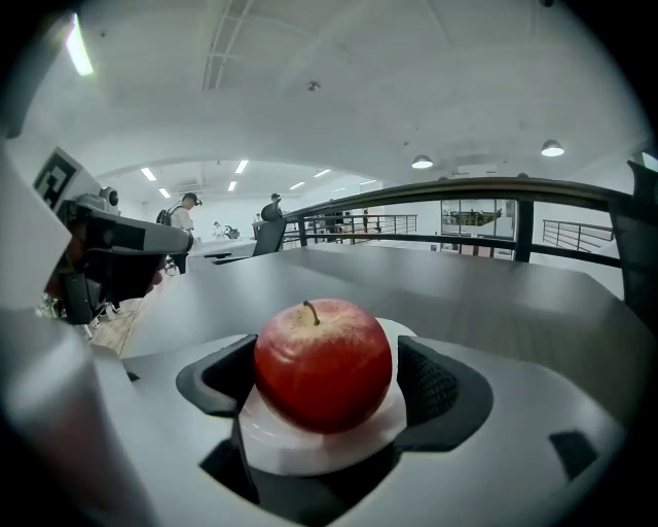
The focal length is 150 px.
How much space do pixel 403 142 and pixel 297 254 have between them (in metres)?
4.972

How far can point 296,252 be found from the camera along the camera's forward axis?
28.94 inches

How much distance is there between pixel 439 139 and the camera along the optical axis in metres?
3.113

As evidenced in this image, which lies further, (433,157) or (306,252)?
(433,157)

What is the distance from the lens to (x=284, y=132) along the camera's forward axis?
94.82 inches

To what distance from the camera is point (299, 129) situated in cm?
252.8

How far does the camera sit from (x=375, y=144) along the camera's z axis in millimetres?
3692

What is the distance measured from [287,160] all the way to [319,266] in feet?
10.213

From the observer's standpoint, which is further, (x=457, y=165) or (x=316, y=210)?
(x=457, y=165)

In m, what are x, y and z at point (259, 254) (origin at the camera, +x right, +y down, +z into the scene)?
(-0.636, -0.059, 1.369)

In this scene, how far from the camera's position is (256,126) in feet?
6.832

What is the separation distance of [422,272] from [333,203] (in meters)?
0.750

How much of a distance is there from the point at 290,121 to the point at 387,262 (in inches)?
134.51

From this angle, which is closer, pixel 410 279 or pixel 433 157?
pixel 410 279

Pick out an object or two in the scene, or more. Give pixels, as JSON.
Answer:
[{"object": "small white plate", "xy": [308, 453]}, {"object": "red apple", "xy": [322, 361]}]

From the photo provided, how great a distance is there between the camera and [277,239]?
120.7 centimetres

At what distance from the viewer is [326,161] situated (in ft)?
10.566

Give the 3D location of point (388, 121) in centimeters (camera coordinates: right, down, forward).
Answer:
(145.9, -338.5, 288.4)
